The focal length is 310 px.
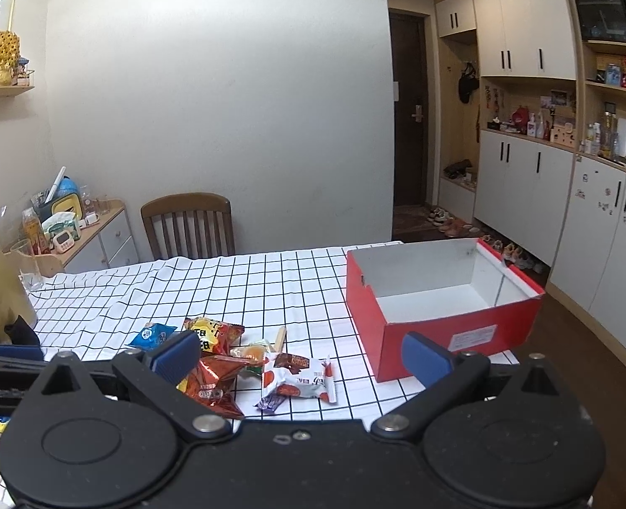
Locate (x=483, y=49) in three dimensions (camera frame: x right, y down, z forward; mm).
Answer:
(1376, -1644, 1822)

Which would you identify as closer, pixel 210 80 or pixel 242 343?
pixel 242 343

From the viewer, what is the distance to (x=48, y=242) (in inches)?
30.22

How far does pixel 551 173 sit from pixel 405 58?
1.862 meters

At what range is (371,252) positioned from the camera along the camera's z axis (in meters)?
0.539

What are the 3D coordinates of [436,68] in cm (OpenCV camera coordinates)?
(122.2, -182.4, 250.1)

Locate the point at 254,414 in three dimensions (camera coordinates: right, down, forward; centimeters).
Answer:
(-7.4, 20.6, 35.9)

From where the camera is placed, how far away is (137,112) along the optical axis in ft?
3.564

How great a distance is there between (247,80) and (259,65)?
8.4 centimetres

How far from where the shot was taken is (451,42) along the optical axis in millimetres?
2347

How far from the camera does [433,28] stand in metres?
2.298

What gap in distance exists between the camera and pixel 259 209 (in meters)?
1.384

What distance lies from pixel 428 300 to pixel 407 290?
0.154 ft

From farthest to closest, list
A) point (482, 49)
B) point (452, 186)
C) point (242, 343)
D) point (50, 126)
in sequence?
point (452, 186) > point (482, 49) > point (50, 126) > point (242, 343)

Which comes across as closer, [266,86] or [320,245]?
[266,86]

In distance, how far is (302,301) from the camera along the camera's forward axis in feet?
1.923

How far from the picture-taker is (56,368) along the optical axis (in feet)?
0.203

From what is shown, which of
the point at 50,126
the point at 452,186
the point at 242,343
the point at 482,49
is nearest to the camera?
the point at 242,343

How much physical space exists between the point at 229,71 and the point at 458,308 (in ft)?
3.935

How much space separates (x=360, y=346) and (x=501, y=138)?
2285 mm

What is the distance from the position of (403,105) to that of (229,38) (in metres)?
2.237

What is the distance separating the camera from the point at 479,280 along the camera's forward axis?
1.846 ft

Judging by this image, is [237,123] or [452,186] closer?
[237,123]
